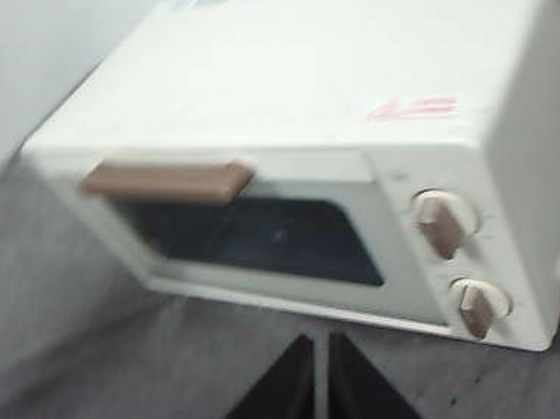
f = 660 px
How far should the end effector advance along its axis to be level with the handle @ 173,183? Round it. 28 cm or so.
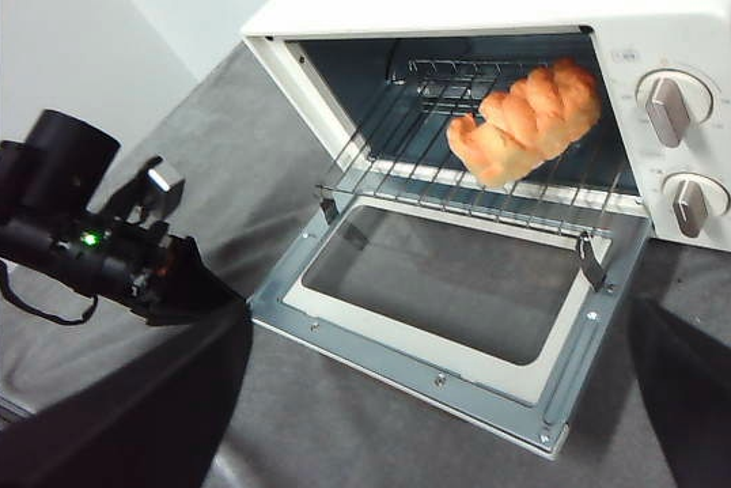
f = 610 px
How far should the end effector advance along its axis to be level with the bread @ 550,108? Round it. 28 cm or so.
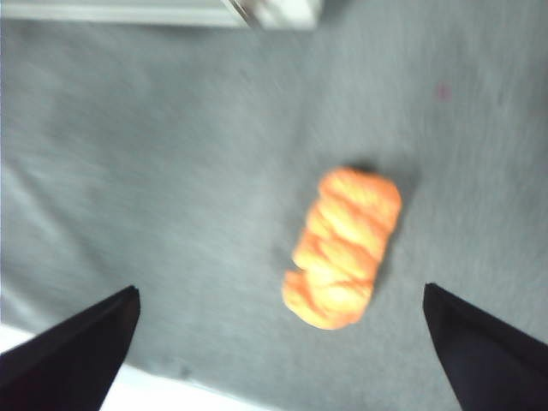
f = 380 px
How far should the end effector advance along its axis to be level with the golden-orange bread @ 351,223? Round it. 12 cm or so.
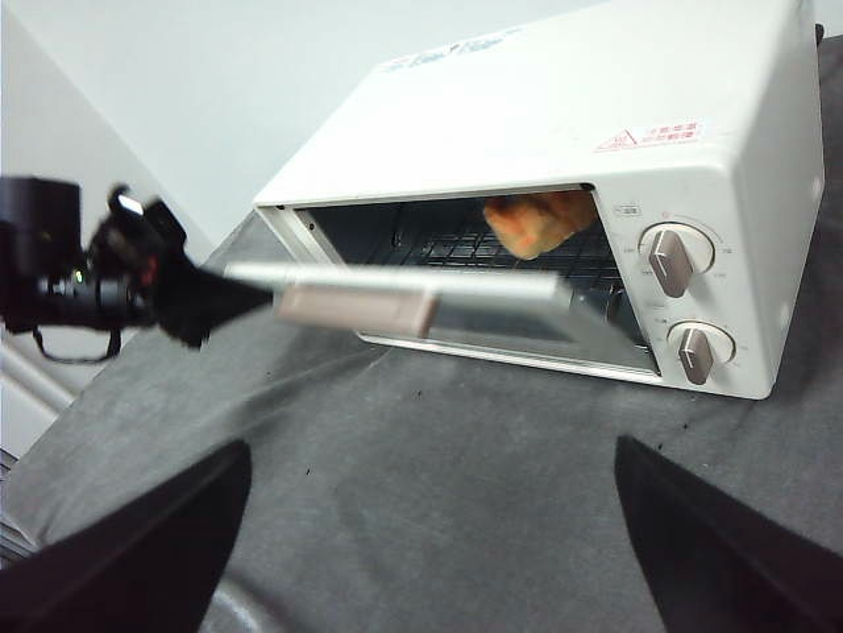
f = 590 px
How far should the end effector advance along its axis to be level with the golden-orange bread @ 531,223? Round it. 27 cm or so.
